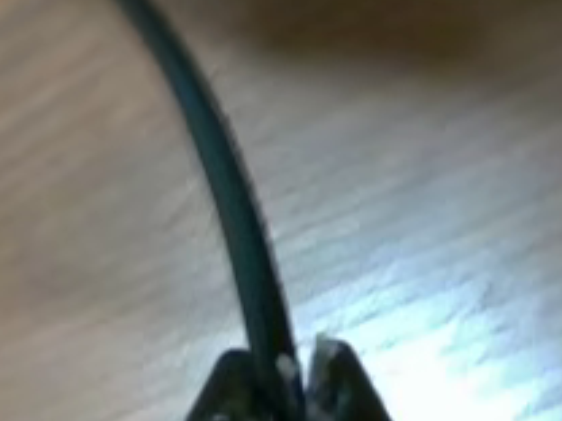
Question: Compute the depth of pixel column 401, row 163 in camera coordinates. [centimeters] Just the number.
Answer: 15.4

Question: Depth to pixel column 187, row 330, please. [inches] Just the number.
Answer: 6.7

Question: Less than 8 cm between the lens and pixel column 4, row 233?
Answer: no

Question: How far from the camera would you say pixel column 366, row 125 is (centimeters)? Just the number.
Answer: 15.3

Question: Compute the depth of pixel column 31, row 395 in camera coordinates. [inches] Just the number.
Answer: 7.0

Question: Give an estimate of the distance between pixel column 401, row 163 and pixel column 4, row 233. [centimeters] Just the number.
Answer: 7.8

